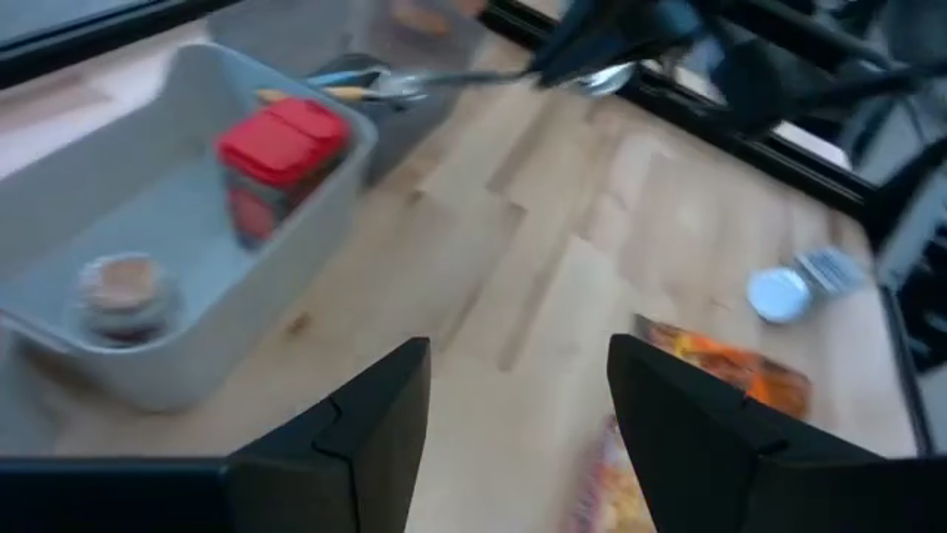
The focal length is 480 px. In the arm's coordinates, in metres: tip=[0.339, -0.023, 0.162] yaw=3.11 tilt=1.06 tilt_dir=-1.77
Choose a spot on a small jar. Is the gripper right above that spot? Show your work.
Small jar: at (126, 290)
Going straight down, the gripper lands at: (397, 519)
Offset right in the image ≈ -0.137 m
Offset up in the image ≈ 0.069 m
Image right, in the arm's axes = (cos(yaw), sin(yaw)) = (cos(3.11), sin(3.11)) = (-1.000, 0.032)
Image up, in the arm's axes = (-sin(yaw), cos(yaw)) = (-0.032, -1.000)
Move = offset right × image right + offset up × image up = -0.137 × (-1.000, 0.032) + 0.069 × (-0.032, -1.000) = (0.135, -0.073) m
Target = tip + move = (0.339, -0.023) + (0.135, -0.073) = (0.474, -0.096) m
Distance to move = √(0.135² + (-0.073)²) = 0.153 m
Lined up (within 0.02 m)? 0.153 ≥ 0.02, so no
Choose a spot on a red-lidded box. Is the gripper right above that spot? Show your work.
Red-lidded box: at (281, 150)
Going straight down, the gripper lands at: (397, 519)
Offset right in the image ≈ -0.094 m
Offset up in the image ≈ 0.158 m
Image right, in the arm's axes = (cos(yaw), sin(yaw)) = (cos(3.11), sin(3.11)) = (-1.000, 0.032)
Image up, in the arm's axes = (-sin(yaw), cos(yaw)) = (-0.032, -1.000)
Move = offset right × image right + offset up × image up = -0.094 × (-1.000, 0.032) + 0.158 × (-0.032, -1.000) = (0.089, -0.161) m
Target = tip + move = (0.339, -0.023) + (0.089, -0.161) = (0.428, -0.184) m
Distance to move = √(0.089² + (-0.161)²) = 0.184 m
Lined up (within 0.02 m)? 0.184 ≥ 0.02, so no
